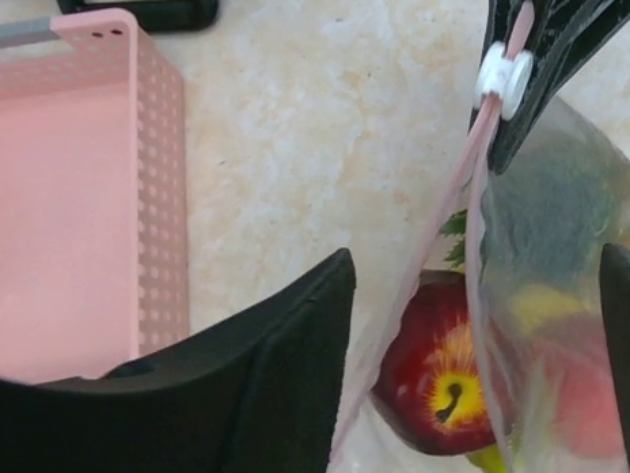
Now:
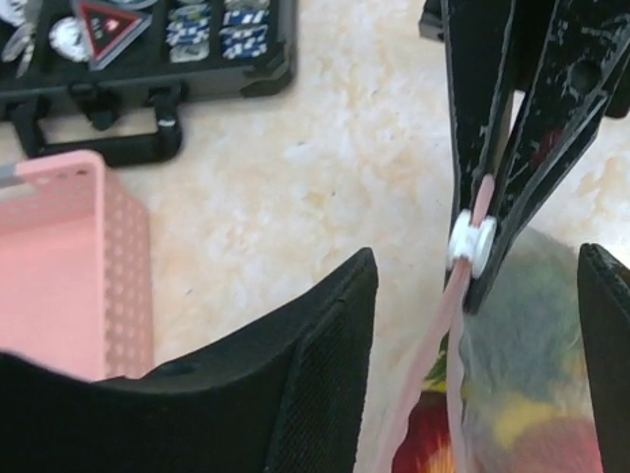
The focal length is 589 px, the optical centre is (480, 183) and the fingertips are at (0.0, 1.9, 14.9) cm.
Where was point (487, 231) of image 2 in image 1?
[521, 66]
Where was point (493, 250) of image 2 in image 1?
[527, 95]
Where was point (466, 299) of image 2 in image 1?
[492, 148]
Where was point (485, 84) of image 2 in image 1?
out of view
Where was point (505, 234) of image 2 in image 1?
[542, 78]
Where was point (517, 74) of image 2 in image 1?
out of view
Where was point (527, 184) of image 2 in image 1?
[572, 17]
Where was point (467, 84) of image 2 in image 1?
out of view
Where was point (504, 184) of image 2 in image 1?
[546, 15]
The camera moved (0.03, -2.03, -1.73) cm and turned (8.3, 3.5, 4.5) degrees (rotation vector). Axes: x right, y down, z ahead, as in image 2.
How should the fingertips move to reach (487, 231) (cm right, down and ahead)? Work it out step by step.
In image 1: (521, 66)
Lens distortion: small
Corrected for the turn = (521, 66) rotated by (-8.3, -3.5, -4.5) degrees = (479, 152)
Shift in y = 152 - 231 = -79 px
Pixels from centre = 152 - 183 = -31 px
Depth = (focal length × move down - pixels from centre × move ahead) / shift = (589 × (-2.03) - (-31) × (-1.73)) / (-79) = (-1195.67 - 53.63) / (-79) = -1249.3 / (-79) = 15.8 cm
Right of the camera = (x - centre x) × depth / focal length = (487 - 480) × 15.8 / 589 = 0.2 cm
Down from the camera = (y - centre y) × depth / focal length = (231 - 183) × 15.8 / 589 = 1.3 cm
From the fingertips = (right, down, depth) - fingertips = (0.2, 1.3, 15.8) - (0.0, 1.9, 14.9) = (0.2, -0.6, 0.9) cm
If I closed now, would that point be between the fingertips? maybe
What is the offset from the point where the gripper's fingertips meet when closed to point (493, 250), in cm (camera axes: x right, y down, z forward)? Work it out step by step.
In image 1: (527, 95)
Lens distortion: small
Corrected for the turn = (527, 95) rotated by (-8.3, -3.5, -4.5) degrees = (487, 179)
Shift in y = 179 - 250 = -71 px
Pixels from centre = 179 - 183 = -4 px
Depth = (focal length × move down - pixels from centre × move ahead) / shift = (589 × (-2.03) - (-4) × (-1.73)) / (-71) = (-1195.67 - 6.92) / (-71) = -1202.59 / (-71) = 16.9 cm
Right of the camera = (x - centre x) × depth / focal length = (493 - 480) × 16.9 / 589 = 0.4 cm
Down from the camera = (y - centre y) × depth / focal length = (250 - 183) × 16.9 / 589 = 1.9 cm
From the fingertips = (right, down, depth) - fingertips = (0.4, 1.9, 16.9) - (0.0, 1.9, 14.9) = (0.4, 0.0, 2.0) cm
If I closed now, would that point be between the fingertips? maybe
